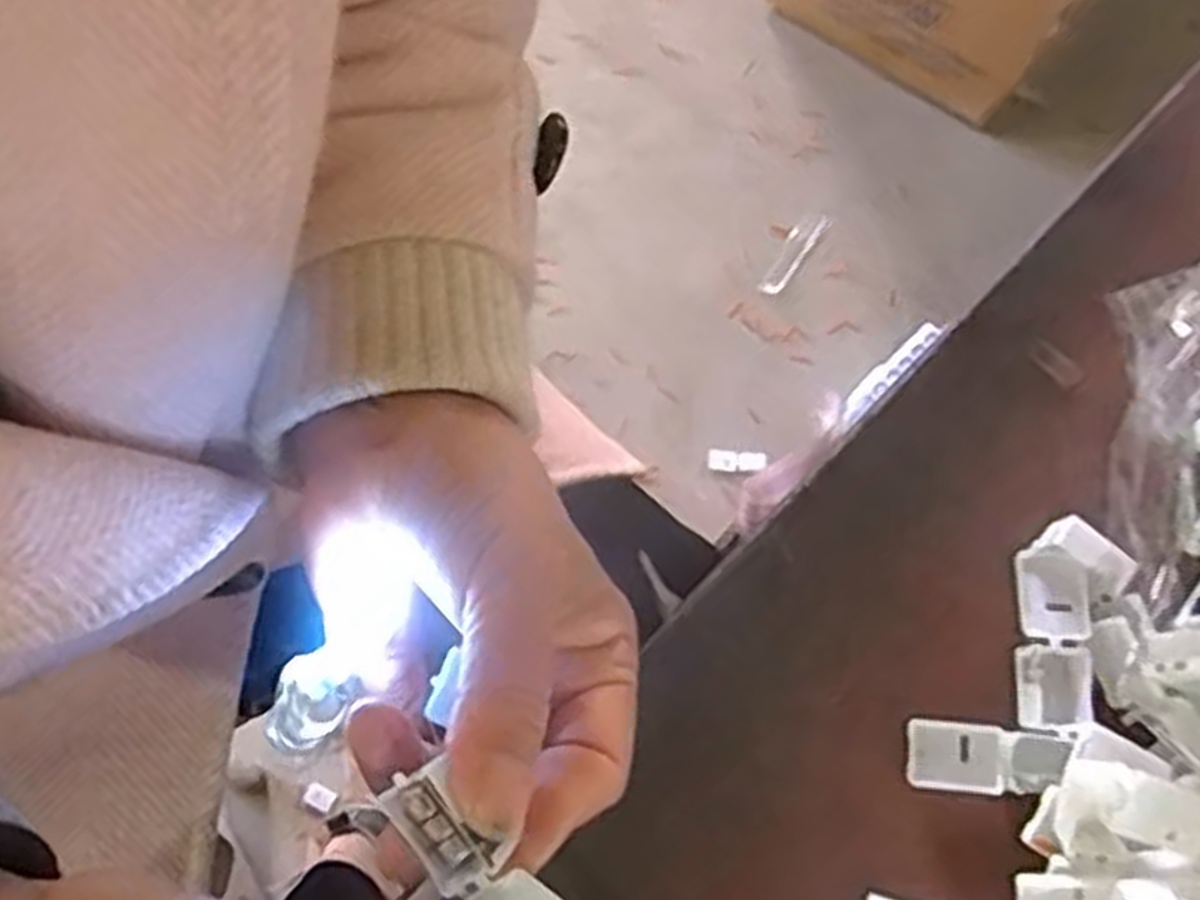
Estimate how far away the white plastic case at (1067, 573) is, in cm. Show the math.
Opposite edges: (1103, 535), (1022, 634)
Actual span: about 4.0 cm
Apparent span = sqrt((1103 - 1022)^2 + (634 - 535)^2) = 128 px
Focal length: about 1090 px
Distance from the camera = focal length * actual span / apparent span = 1090 * 4.0 / 128 = 34.1 cm
